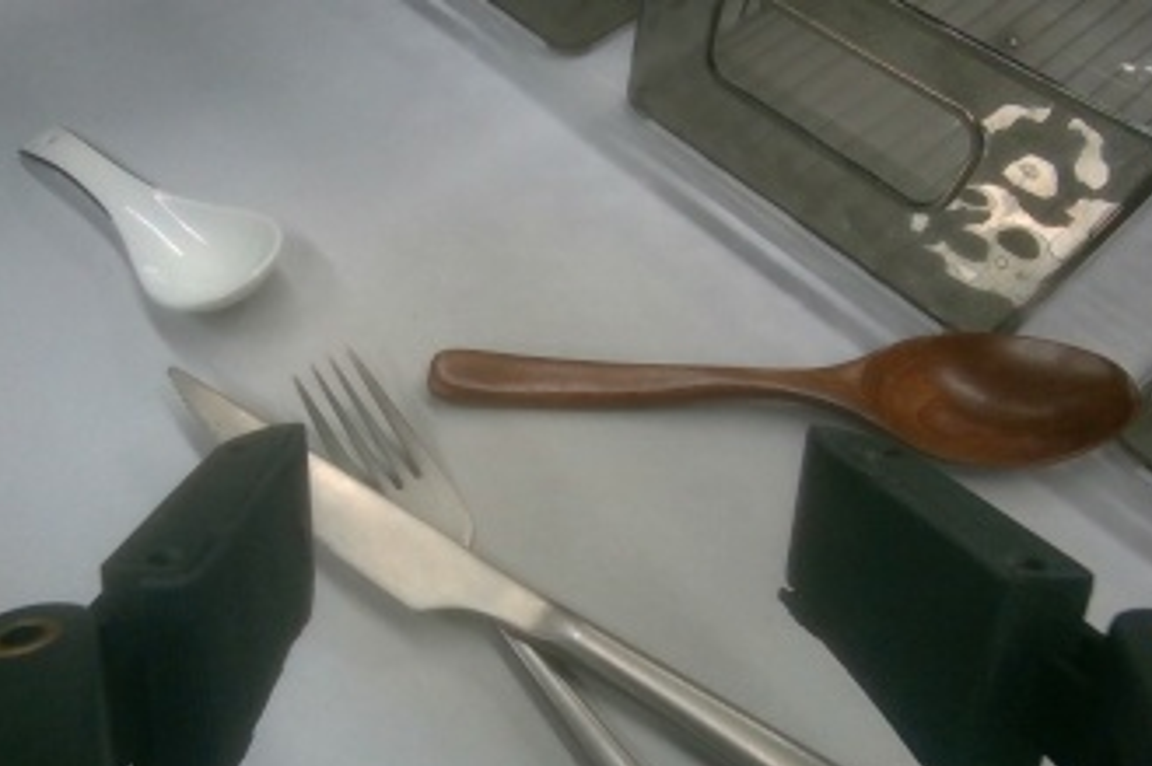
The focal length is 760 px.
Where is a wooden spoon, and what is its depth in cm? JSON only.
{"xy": [999, 400], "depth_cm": 19.4}
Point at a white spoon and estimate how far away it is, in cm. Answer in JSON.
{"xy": [201, 246], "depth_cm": 24.1}
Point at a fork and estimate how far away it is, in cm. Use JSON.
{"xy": [376, 449], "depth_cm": 21.4}
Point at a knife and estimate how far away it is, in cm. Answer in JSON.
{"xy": [435, 575], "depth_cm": 18.5}
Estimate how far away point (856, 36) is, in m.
0.189
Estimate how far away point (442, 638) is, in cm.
18.8
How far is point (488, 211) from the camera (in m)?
0.255
